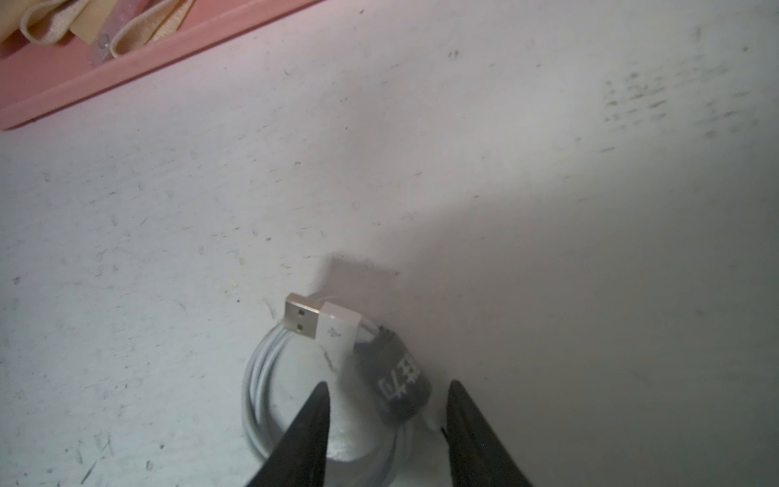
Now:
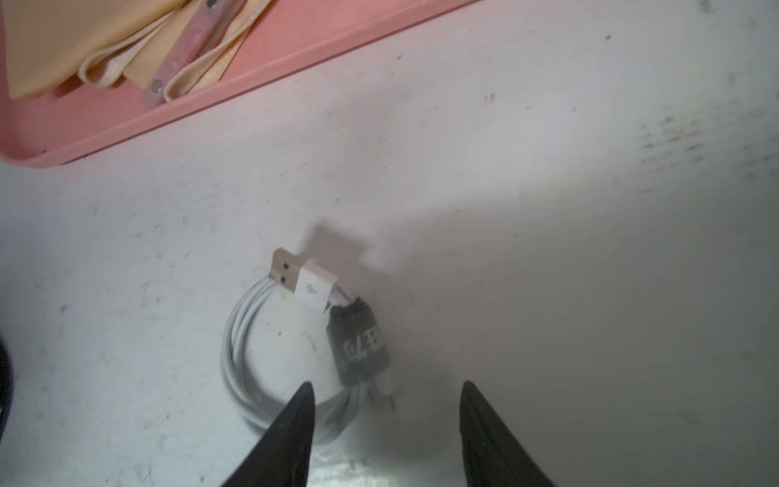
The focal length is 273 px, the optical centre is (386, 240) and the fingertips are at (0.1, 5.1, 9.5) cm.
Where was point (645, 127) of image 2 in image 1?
[609, 84]
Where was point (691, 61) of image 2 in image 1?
[660, 12]
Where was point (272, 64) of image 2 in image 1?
[227, 16]
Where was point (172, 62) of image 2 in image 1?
[119, 15]
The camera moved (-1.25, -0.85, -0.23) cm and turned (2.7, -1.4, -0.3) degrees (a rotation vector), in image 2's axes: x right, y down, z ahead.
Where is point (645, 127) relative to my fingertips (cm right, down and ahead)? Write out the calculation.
Match in image 1: (609, 84)
Lens distortion: small
Corrected for the turn = (609, 84) rotated by (-2.7, 1.4, 0.3) degrees = (615, 99)
Parallax in x = 615 − 645 = -30 px
Pixels from centre = 615 − 386 = 229 px
Depth = (focal length × move right − pixels from centre × move ahead) ÷ parallax = (273 × (-1.25) − 229 × (-0.23)) ÷ (-30) = (-341.25 − (-52.67)) ÷ (-30) = -288.58 ÷ (-30) = 9.6 cm
Right of the camera ≈ 9.1 cm
Down from the camera ≈ -3.7 cm
From the fingertips = (right, down, depth) − fingertips = (9.1, -3.7, 9.6) − (0.1, 5.1, 9.5) = (9.0, -8.8, 0.1) cm
Between the fingers? no
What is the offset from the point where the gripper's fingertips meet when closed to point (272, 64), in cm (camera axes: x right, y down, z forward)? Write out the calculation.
Match in image 1: (227, 16)
Lens distortion: small
Corrected for the turn = (227, 16) rotated by (-2.7, 1.4, 0.3) degrees = (242, 39)
Parallax in x = 242 − 272 = -30 px
Pixels from centre = 242 − 386 = -144 px
Depth = (focal length × move right − pixels from centre × move ahead) ÷ parallax = (273 × (-1.25) − (-144) × (-0.23)) ÷ (-30) = (-341.25 − 33.12) ÷ (-30) = -374.37 ÷ (-30) = 12.5 cm
Right of the camera ≈ -5.3 cm
Down from the camera ≈ -7.5 cm
From the fingertips = (right, down, depth) − fingertips = (-5.3, -7.5, 12.5) − (0.1, 5.1, 9.5) = (-5.4, -12.6, 3.0) cm
Between the fingers? no
